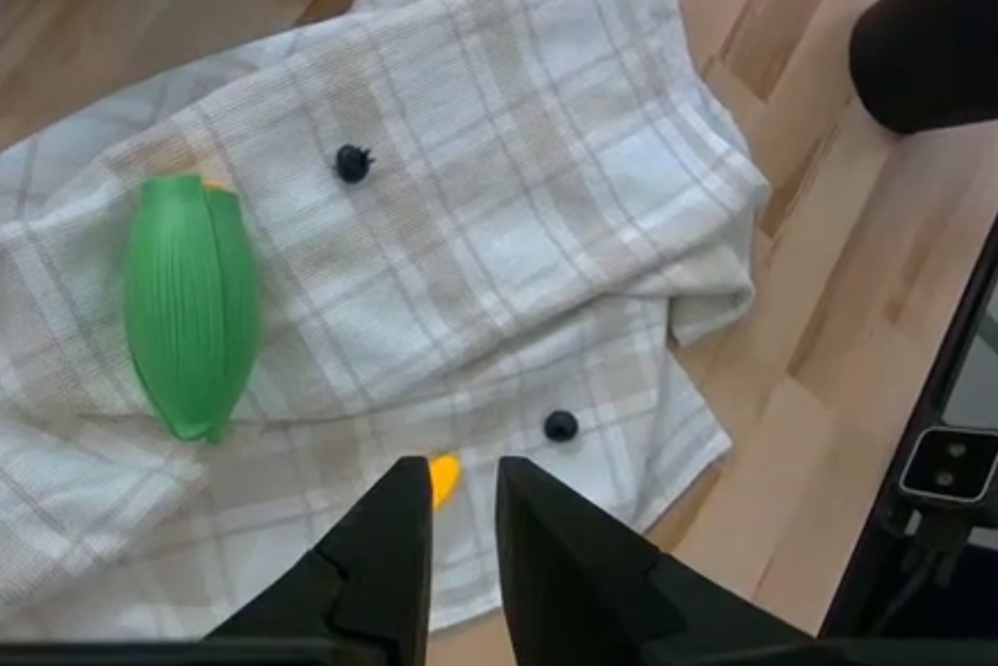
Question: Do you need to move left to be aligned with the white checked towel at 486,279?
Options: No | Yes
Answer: No

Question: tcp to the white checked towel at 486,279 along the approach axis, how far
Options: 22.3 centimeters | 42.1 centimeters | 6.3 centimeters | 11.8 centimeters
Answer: 22.3 centimeters

